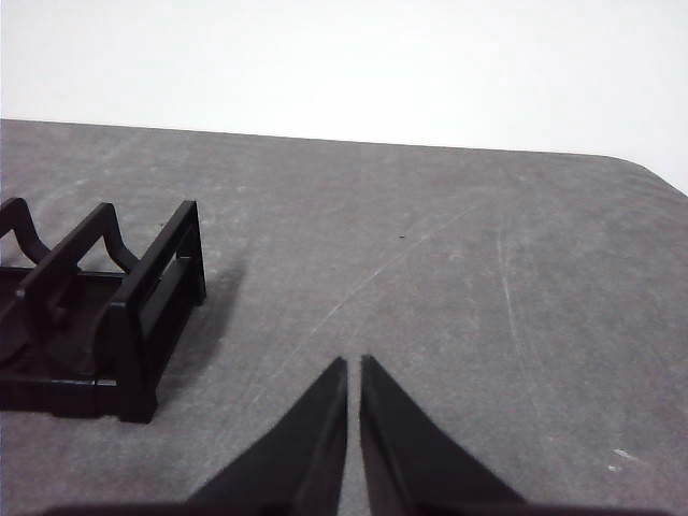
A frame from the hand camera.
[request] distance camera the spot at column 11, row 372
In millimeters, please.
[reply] 261 mm, roughly.
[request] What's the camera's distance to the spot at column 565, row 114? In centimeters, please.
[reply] Estimated at 69.5 cm.
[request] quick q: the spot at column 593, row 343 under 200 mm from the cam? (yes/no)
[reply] no
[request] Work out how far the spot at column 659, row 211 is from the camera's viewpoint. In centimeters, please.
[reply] Looks like 56.4 cm.
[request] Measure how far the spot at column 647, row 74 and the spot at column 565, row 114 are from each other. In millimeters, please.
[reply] Close to 115 mm.
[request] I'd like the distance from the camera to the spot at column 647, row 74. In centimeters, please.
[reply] It's roughly 66.7 cm from the lens.
